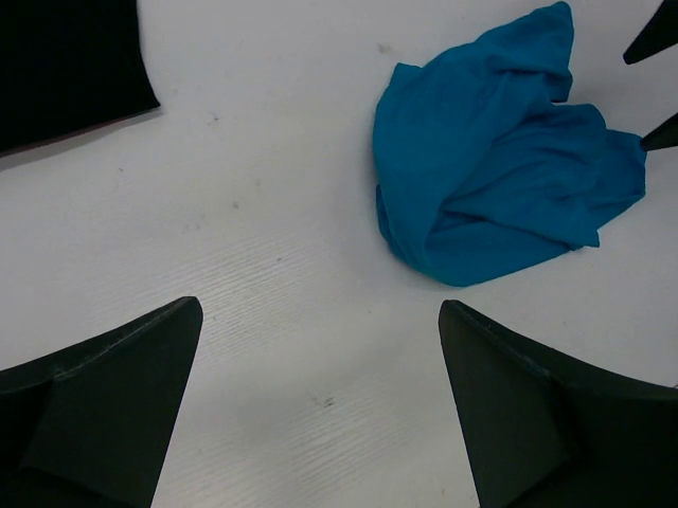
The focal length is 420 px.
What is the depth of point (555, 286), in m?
0.412
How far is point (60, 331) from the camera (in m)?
0.323
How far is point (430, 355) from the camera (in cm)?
37.4
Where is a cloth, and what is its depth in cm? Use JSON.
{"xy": [502, 180], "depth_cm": 38.4}
